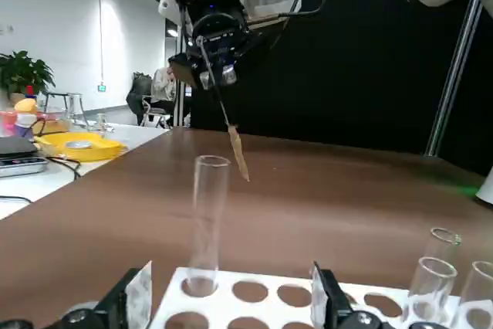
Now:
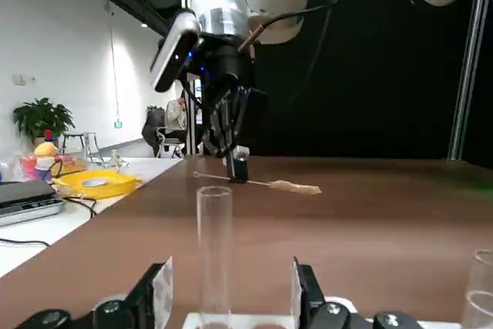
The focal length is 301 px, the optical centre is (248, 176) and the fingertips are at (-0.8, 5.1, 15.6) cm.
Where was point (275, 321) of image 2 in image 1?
[257, 279]
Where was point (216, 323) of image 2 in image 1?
[203, 277]
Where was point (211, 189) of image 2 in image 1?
[210, 158]
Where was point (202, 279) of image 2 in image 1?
[192, 241]
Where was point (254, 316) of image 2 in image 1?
[239, 273]
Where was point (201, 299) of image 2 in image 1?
[190, 257]
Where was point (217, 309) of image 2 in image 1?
[205, 266]
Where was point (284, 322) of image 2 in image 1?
[264, 280]
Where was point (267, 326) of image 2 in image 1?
[249, 282]
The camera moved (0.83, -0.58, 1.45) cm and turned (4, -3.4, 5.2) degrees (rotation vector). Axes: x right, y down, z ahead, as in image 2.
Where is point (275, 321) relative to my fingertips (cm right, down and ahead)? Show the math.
Same point in image 1: (257, 279)
Lens distortion: small
Without the rotation = (257, 279) rotated by (-4, 3.4, -5.2) degrees = (286, 301)
Parallax in y = 301 − 321 = -20 px
Pixels from centre = 301 − 176 = 125 px
Depth = (focal length × move down − pixels from centre × move ahead) / parallax = (301 × (-0.58) − 125 × 1.45) / (-20) = (-174.58 − 181.25) / (-20) = -355.83 / (-20) = 17.8 cm
Right of the camera = (x − centre x) × depth / focal length = (275 − 248) × 17.8 / 301 = 1.6 cm
Down from the camera = (y − centre y) × depth / focal length = (321 − 176) × 17.8 / 301 = 8.6 cm
Offset = (right, down, depth) − fingertips = (1.6, 8.6, 17.8) − (-0.8, 5.1, 15.6) = (2.4, 3.5, 2.2) cm
Would closing now pinch that exact spot? no
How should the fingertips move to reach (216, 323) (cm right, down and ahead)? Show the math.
Same point in image 1: (203, 277)
Lens distortion: small
Without the rotation = (203, 277) rotated by (-4, 3.4, -5.2) degrees = (231, 303)
Parallax in y = 303 − 323 = -20 px
Pixels from centre = 303 − 176 = 127 px
Depth = (focal length × move down − pixels from centre × move ahead) / parallax = (301 × (-0.58) − 127 × 1.45) / (-20) = (-174.58 − 184.15) / (-20) = -358.73 / (-20) = 17.9 cm
Right of the camera ≈ -1.9 cm
Down from the camera ≈ 8.9 cm
Offset = (right, down, depth) − fingertips = (-1.9, 8.9, 17.9) − (-0.8, 5.1, 15.6) = (-1.1, 3.8, 2.3) cm
Would closing now pinch that exact spot? no
